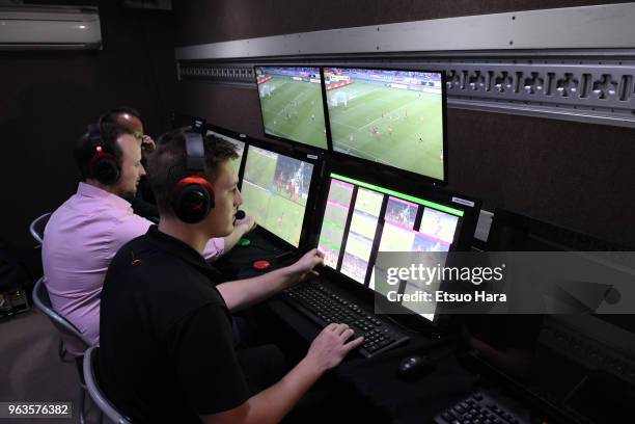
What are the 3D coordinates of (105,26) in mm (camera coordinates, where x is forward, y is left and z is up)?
(3531, 1548, 1351)

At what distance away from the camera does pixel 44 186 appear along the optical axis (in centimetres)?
355

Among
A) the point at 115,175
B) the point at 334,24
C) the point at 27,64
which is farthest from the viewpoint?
the point at 27,64

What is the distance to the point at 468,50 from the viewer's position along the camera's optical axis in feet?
5.04

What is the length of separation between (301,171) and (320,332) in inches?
26.4

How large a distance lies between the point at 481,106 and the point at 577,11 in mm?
399

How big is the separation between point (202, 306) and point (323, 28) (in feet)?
5.45

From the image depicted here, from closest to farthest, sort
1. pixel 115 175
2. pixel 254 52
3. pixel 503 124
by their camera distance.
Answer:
pixel 503 124 → pixel 115 175 → pixel 254 52

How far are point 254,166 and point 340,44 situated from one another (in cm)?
65

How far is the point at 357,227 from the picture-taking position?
1.55 meters

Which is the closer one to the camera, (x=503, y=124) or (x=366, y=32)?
(x=503, y=124)

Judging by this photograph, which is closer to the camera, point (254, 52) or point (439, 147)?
point (439, 147)

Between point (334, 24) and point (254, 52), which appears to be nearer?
point (334, 24)

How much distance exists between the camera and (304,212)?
180 cm

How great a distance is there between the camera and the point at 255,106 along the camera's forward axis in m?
2.97

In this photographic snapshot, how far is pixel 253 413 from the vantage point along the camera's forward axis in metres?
1.09

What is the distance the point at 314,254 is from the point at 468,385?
69cm

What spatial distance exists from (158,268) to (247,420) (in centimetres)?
39

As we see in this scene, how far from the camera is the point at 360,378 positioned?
3.75 ft

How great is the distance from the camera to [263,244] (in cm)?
205

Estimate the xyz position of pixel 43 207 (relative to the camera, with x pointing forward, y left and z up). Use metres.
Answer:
(3.58, 2.03, 0.03)

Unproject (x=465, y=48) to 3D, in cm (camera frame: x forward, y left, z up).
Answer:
(153, -47, 52)

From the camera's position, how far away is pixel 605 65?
121 centimetres
